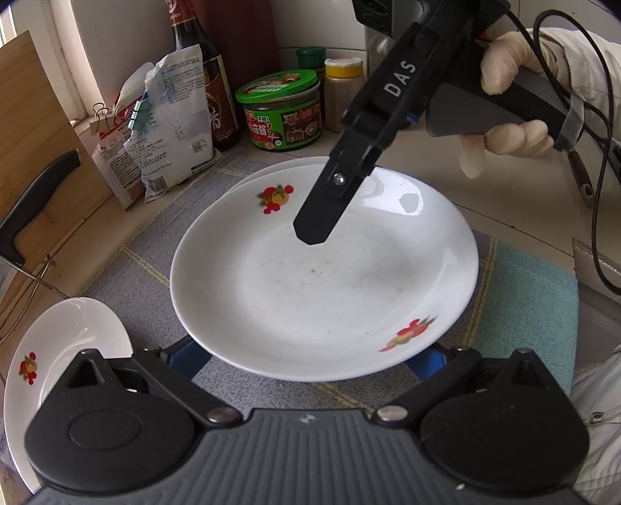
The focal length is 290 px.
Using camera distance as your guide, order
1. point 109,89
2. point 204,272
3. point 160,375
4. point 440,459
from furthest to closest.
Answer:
point 109,89 > point 204,272 > point 160,375 > point 440,459

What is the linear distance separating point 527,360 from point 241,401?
15.7 centimetres

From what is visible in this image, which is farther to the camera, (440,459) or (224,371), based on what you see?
(224,371)

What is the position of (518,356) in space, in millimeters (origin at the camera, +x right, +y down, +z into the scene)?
(72, 33, 76)

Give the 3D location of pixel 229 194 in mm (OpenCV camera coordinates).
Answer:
(-58, -48, 204)

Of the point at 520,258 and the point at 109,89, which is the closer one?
the point at 520,258

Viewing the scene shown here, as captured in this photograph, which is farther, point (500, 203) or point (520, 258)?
point (500, 203)

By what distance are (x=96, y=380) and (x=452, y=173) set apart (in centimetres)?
34.5

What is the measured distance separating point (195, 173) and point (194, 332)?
269mm

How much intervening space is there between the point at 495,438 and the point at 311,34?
0.461 m

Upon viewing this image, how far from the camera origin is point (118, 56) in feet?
0.820

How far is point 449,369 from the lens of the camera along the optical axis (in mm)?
77

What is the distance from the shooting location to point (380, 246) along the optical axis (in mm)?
182

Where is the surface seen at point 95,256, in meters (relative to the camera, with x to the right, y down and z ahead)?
(-0.243, -0.004, 0.265)

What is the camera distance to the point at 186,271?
0.151 metres

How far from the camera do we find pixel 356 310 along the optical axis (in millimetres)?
152

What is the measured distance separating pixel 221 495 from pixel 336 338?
109 mm

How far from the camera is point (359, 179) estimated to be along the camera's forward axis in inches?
4.69

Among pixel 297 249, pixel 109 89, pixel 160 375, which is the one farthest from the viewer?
pixel 109 89

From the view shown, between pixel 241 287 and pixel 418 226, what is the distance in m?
0.113

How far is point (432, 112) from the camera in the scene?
0.145 m

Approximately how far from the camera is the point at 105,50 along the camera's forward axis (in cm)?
23.0

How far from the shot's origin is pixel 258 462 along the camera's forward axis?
4.6 cm
